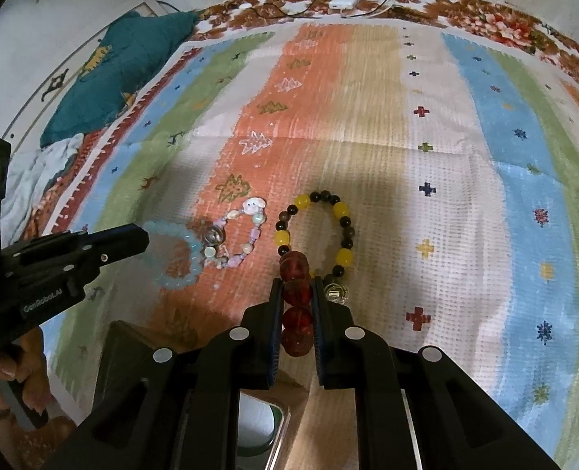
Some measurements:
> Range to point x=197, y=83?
approximately 0.405 m
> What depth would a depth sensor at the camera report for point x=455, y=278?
approximately 0.163 m
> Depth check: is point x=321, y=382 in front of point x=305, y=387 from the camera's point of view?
yes
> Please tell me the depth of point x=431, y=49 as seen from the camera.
approximately 0.306 m
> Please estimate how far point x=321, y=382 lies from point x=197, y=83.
approximately 0.522 m
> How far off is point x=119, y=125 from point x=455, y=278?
approximately 0.646 m
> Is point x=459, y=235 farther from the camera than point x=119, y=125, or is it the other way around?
point x=119, y=125
